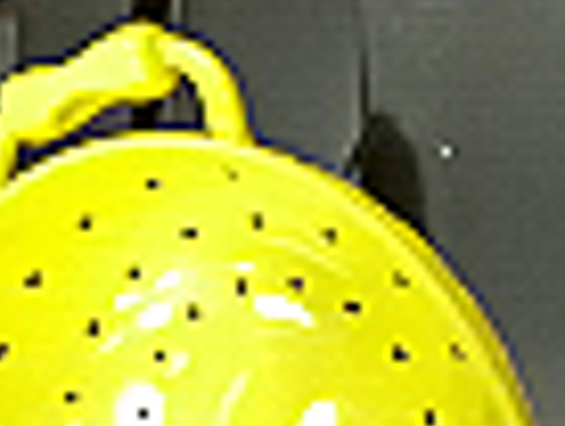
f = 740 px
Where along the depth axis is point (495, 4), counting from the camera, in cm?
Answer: 42.4 cm.
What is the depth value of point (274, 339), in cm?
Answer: 14.9 cm.
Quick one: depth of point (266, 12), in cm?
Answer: 56.6 cm.
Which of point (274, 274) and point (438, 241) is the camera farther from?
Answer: Point (438, 241).
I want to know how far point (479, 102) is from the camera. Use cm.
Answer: 42.4 cm.
